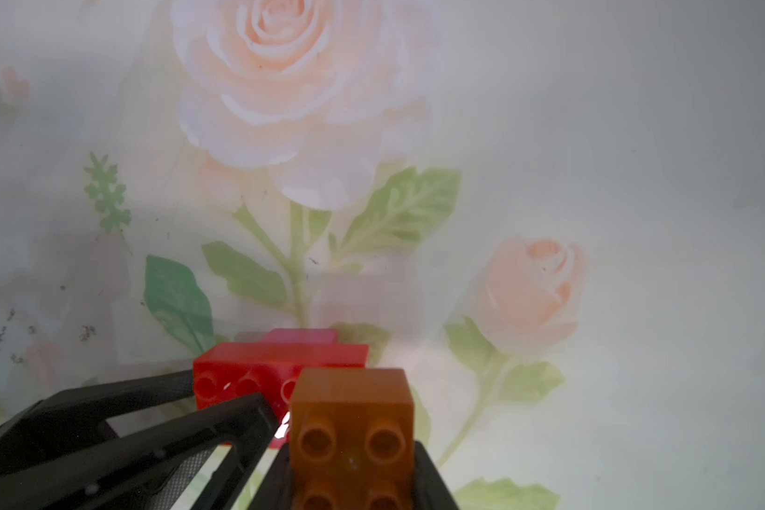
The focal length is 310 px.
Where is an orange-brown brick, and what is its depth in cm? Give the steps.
Position in the image: (350, 406)
Edges: (291, 446), (413, 446)
Size in the image = 413 - 291 = 122 px
True size ≈ 3.1 cm
Distance = focal length × true size / size in the image = 310 × 3.1 / 122 = 7.9 cm
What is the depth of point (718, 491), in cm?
13.6
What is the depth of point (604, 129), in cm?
12.4
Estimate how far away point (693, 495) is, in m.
0.14
